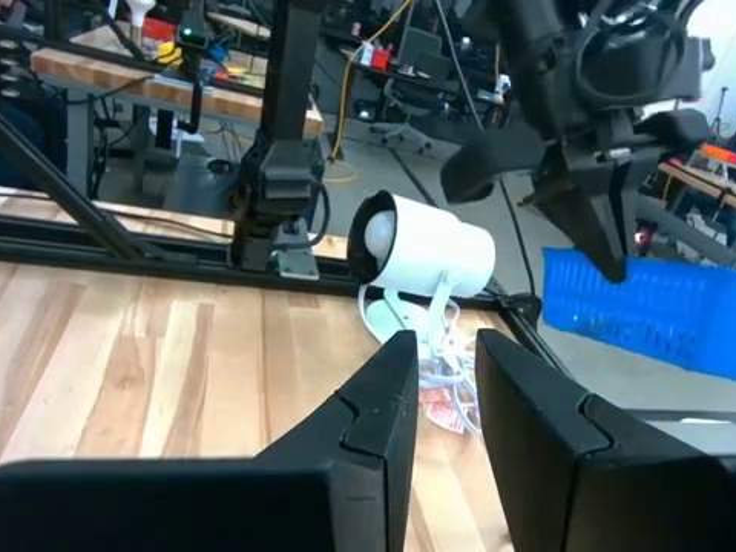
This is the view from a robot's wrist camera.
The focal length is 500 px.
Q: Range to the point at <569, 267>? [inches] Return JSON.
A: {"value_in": 13}
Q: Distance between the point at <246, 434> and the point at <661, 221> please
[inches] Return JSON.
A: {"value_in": 137}
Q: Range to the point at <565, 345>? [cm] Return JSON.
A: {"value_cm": 251}
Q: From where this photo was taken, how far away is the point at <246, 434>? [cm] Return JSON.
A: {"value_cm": 44}
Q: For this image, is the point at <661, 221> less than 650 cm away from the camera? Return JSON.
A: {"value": true}
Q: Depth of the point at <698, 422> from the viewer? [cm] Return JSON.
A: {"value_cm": 219}
